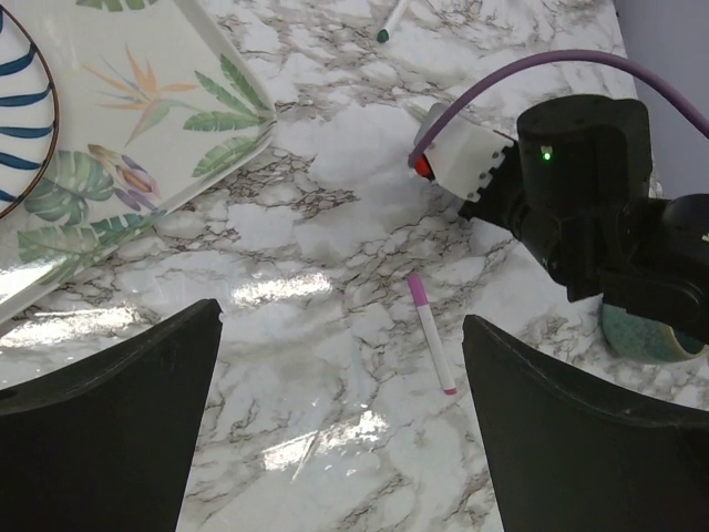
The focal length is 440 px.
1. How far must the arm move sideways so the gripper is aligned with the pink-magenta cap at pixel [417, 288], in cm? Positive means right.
+6.5
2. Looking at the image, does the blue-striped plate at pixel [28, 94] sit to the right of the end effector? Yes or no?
No
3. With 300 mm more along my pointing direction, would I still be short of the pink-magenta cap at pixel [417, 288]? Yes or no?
No
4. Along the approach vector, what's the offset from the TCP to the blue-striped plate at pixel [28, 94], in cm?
19.6
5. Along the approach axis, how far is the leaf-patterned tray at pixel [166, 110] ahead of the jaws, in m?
0.239
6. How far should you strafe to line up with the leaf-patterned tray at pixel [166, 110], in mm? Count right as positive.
-146
